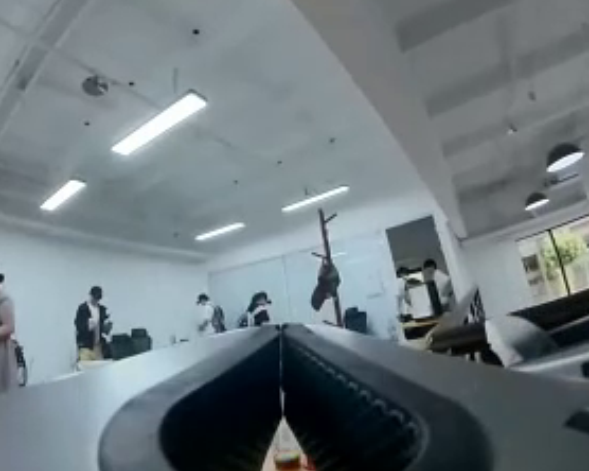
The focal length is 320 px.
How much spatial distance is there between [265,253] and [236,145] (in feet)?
9.143

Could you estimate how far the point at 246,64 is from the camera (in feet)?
10.008

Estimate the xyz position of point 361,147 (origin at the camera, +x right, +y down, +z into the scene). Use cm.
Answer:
(114.9, -147.4, 523.7)

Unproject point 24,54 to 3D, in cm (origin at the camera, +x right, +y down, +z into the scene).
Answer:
(-244.3, -152.1, 202.1)

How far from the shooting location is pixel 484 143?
17.559 feet

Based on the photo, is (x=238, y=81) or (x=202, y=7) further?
(x=238, y=81)

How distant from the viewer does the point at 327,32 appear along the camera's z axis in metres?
1.128

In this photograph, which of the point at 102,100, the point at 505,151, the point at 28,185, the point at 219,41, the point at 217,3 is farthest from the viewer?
the point at 505,151

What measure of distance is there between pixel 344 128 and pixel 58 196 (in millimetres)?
4200

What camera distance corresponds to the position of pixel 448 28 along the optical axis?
2886 mm

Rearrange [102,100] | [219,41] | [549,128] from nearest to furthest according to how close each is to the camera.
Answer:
1. [219,41]
2. [102,100]
3. [549,128]

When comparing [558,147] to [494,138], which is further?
[494,138]

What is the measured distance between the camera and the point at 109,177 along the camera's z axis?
485.8 centimetres

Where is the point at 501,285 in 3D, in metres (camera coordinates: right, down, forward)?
(4.649, 1.262, 6.698)

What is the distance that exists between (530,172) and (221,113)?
691.6cm

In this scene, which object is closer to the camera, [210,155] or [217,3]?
[217,3]

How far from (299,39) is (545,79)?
13.003 ft

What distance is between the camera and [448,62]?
3.422 metres

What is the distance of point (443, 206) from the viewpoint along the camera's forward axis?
4296mm

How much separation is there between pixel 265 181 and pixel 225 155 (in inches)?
49.64

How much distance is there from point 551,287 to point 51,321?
9.887m

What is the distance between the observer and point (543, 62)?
3457 millimetres

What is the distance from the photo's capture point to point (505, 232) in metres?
6.573
